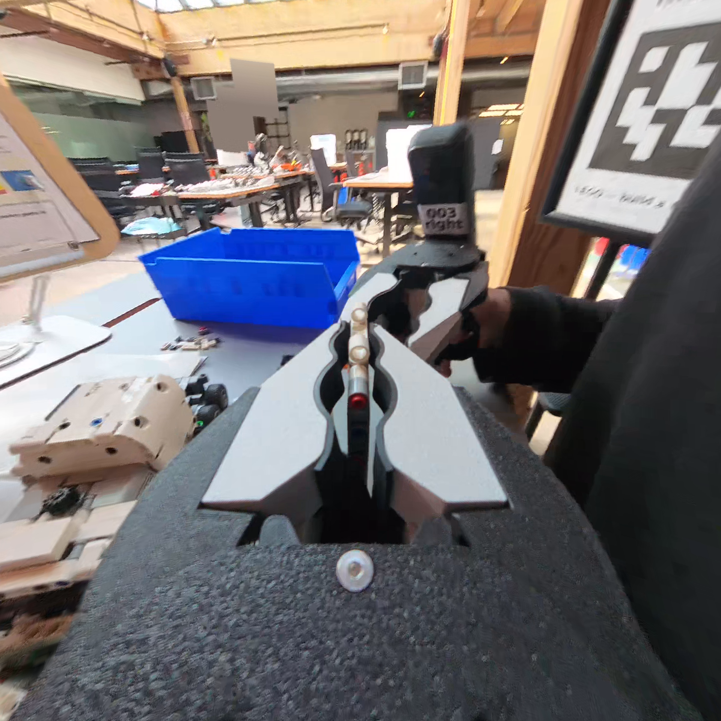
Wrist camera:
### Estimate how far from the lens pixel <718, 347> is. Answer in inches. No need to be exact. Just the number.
6

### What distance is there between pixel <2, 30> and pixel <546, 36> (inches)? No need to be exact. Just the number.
328

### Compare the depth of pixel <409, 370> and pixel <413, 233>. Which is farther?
pixel <413, 233>

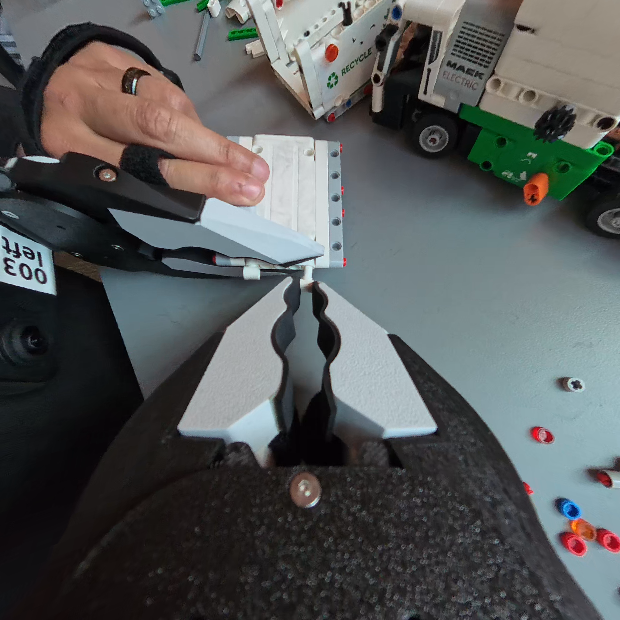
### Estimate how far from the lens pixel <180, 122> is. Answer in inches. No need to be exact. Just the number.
5

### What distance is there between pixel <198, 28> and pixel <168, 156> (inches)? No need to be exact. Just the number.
10

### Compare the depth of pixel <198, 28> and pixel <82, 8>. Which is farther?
pixel <82, 8>

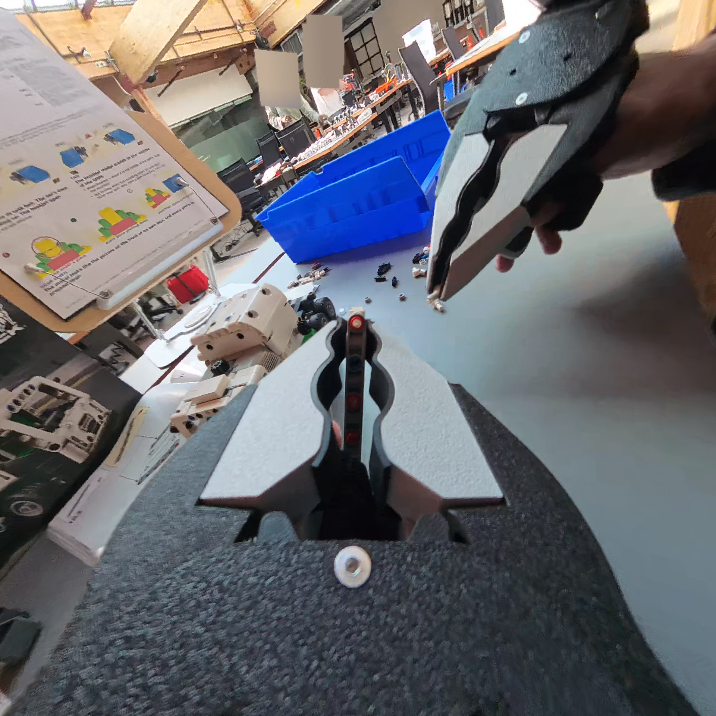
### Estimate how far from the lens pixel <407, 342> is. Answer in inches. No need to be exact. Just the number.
11

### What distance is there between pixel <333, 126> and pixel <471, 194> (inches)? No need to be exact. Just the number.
172

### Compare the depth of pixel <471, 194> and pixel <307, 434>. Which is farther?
pixel <471, 194>

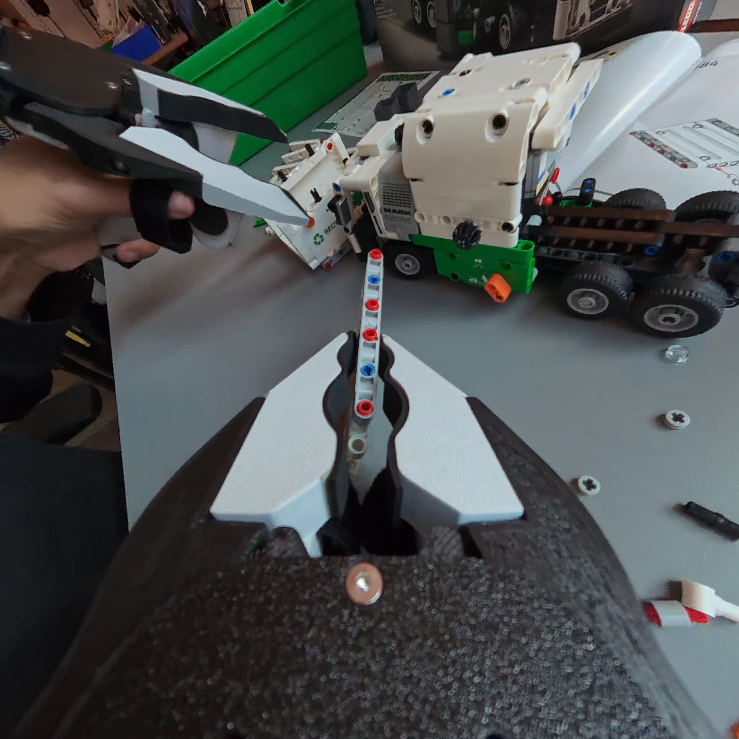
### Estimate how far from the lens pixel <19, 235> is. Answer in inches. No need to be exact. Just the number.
7

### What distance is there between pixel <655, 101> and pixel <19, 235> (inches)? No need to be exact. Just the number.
17

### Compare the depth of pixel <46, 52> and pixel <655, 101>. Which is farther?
pixel <655, 101>

